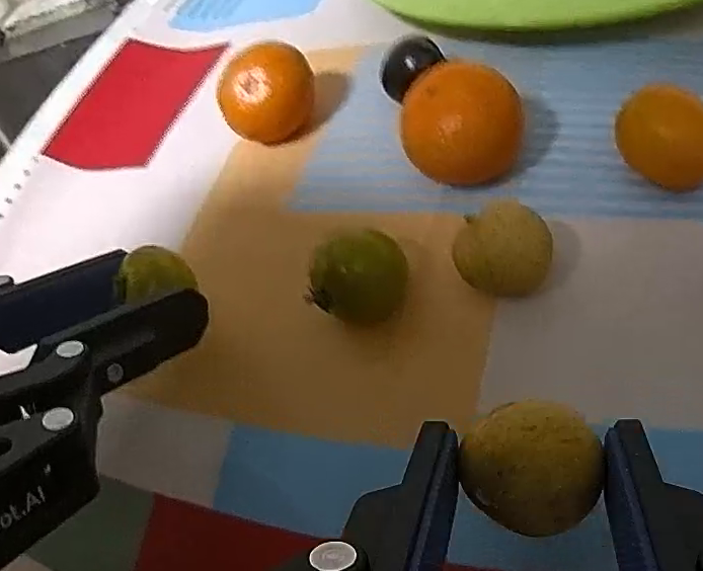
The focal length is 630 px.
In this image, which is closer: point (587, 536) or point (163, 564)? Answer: point (587, 536)
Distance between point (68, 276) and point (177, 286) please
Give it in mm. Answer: 35
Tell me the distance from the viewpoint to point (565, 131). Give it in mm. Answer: 200
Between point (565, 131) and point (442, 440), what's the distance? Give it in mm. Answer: 134
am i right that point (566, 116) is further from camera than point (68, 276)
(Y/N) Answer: Y
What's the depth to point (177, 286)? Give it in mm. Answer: 179
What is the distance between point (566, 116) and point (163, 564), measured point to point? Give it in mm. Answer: 196
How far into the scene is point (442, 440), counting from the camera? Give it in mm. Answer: 111
